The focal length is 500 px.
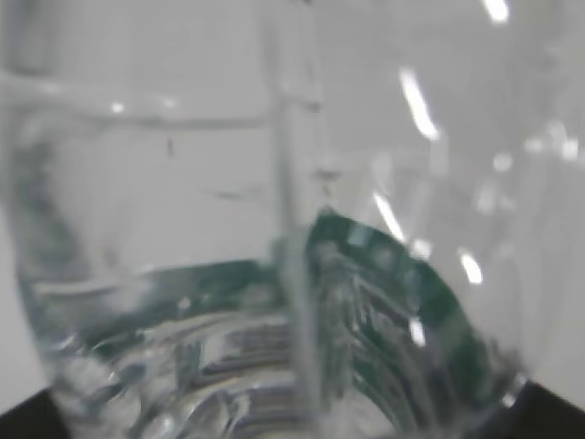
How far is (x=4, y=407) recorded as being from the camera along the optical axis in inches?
11.61

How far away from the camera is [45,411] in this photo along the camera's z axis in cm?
7.3

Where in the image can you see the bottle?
(268,290)

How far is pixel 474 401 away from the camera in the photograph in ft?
0.277

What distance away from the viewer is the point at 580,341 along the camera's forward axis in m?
0.308

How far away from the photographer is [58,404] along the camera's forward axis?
7.5 cm

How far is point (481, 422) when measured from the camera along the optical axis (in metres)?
0.081

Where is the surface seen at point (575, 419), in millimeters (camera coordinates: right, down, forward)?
(40, 28, 72)

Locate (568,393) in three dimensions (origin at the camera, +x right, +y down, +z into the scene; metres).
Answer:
(0.164, 0.103, 0.306)

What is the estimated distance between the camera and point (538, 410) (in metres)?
0.074

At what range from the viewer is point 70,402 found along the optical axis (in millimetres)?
76
